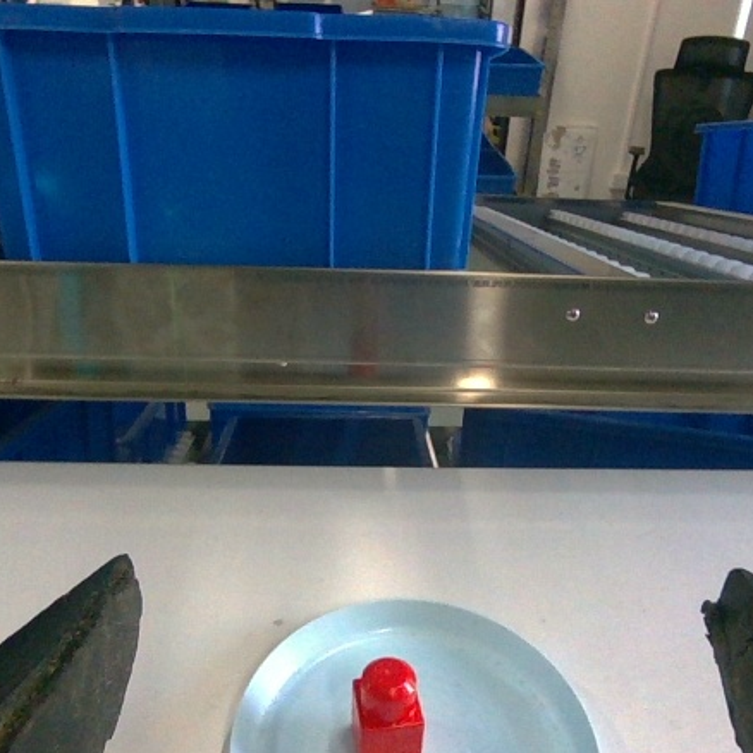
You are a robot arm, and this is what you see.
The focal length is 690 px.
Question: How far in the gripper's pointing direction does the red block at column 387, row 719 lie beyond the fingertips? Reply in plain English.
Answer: The forward offset of the red block at column 387, row 719 from the gripper's fingertips along the gripper's pointing direction is 0.137 meters.

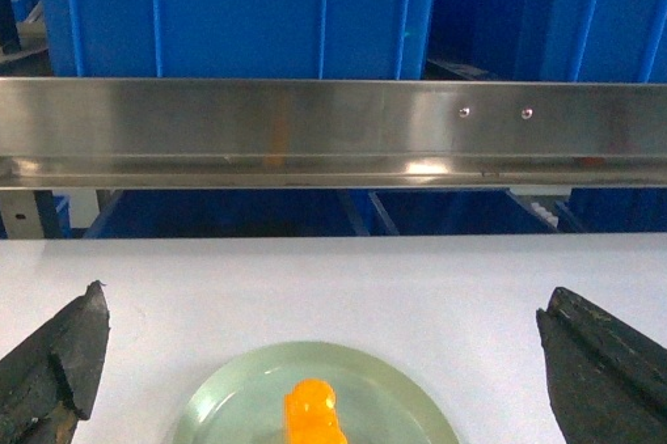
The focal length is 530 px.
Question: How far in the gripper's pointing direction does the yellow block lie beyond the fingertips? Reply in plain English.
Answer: The forward offset of the yellow block from the gripper's fingertips along the gripper's pointing direction is 0.112 meters.

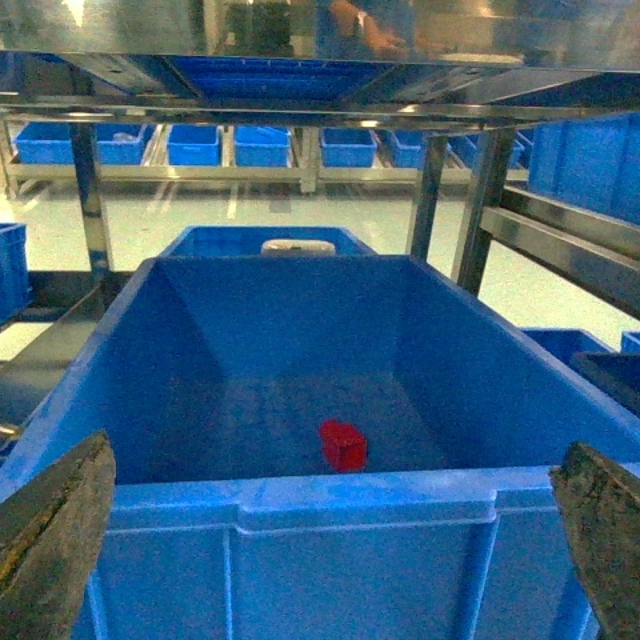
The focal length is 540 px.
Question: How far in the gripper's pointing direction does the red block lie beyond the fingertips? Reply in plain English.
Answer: The forward offset of the red block from the gripper's fingertips along the gripper's pointing direction is 0.327 meters.

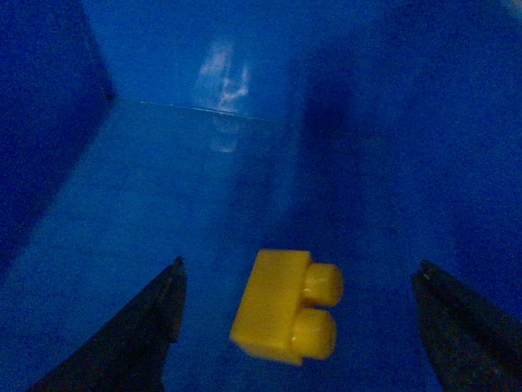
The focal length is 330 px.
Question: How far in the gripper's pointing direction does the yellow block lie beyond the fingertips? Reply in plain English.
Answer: The forward offset of the yellow block from the gripper's fingertips along the gripper's pointing direction is 0.057 meters.

